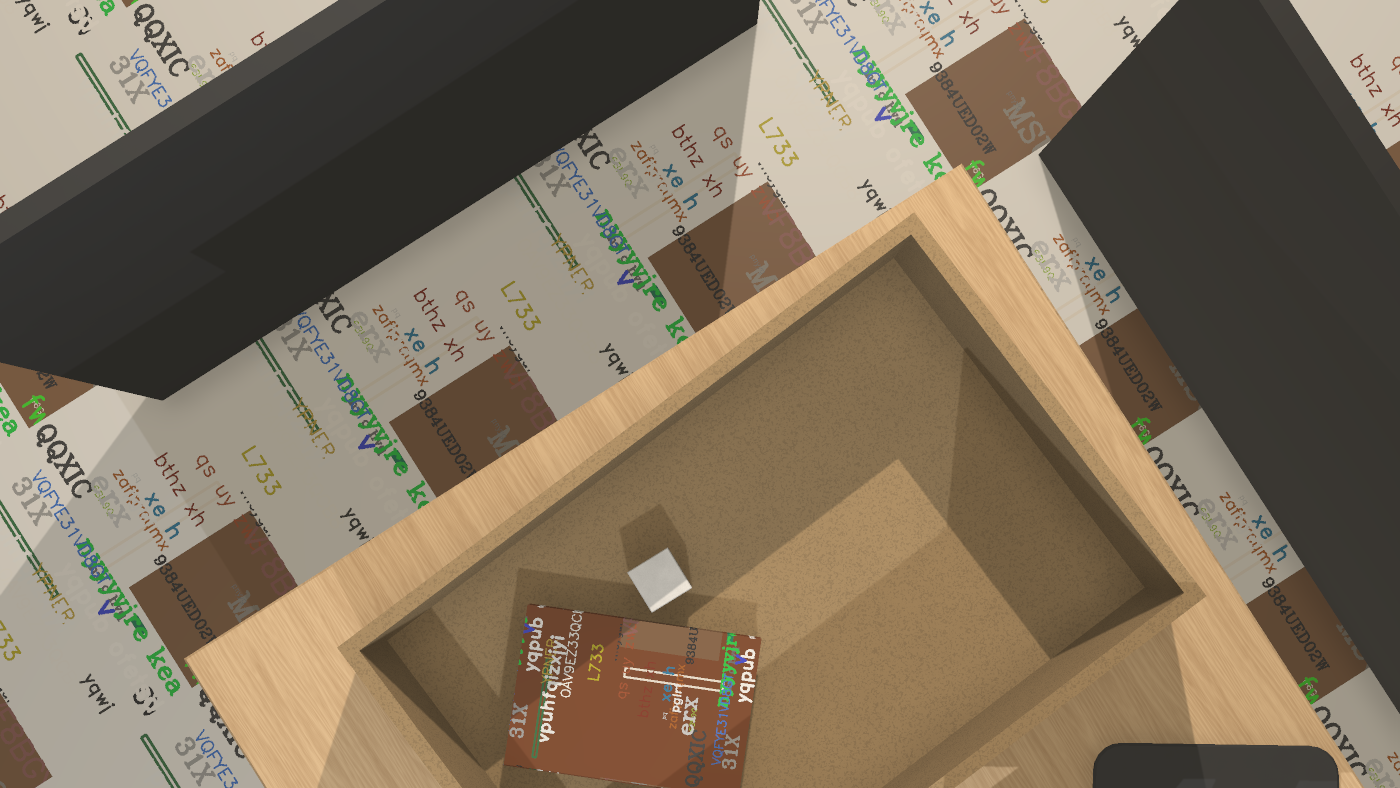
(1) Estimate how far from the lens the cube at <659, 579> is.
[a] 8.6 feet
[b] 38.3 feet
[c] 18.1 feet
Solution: [a]
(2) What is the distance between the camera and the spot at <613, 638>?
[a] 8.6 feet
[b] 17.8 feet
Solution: [a]
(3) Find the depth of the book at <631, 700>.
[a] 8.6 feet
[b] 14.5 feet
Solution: [a]
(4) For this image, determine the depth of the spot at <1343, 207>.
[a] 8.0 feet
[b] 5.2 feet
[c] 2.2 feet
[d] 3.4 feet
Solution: [a]
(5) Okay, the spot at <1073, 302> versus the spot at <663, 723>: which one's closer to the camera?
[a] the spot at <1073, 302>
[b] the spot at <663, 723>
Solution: [b]
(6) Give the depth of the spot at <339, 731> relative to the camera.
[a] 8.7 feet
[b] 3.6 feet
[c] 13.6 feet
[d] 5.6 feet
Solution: [a]
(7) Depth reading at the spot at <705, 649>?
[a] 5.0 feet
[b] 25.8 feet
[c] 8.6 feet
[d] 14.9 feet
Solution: [c]
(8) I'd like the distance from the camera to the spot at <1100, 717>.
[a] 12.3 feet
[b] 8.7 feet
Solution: [b]
